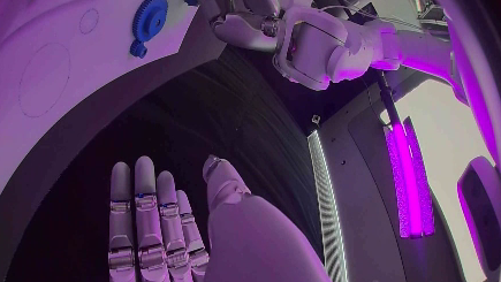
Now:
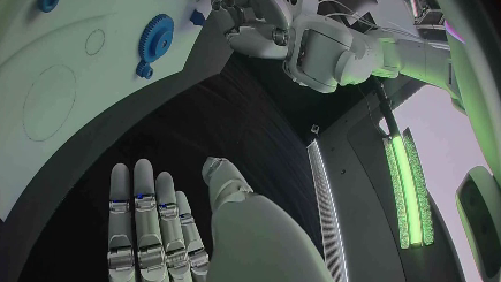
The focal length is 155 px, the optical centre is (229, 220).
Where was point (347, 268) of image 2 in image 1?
[346, 260]
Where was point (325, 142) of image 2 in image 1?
[326, 132]
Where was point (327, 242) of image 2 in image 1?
[326, 232]
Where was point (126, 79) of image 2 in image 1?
[119, 58]
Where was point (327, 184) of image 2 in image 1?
[327, 175]
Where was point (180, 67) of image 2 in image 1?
[175, 48]
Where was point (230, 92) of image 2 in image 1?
[230, 80]
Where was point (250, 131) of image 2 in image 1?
[249, 119]
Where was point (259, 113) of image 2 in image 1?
[259, 101]
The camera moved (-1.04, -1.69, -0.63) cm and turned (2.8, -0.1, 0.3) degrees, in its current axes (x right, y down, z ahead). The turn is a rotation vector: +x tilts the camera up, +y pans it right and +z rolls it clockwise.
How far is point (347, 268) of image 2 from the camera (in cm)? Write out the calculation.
Same point in image 1: (346, 260)
Lens distortion: too large to triangulate
Estimated depth ≈ 118.8 cm
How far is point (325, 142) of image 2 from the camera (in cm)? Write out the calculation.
Same point in image 1: (326, 132)
Lens distortion: too large to triangulate
Estimated depth ≈ 223.5 cm
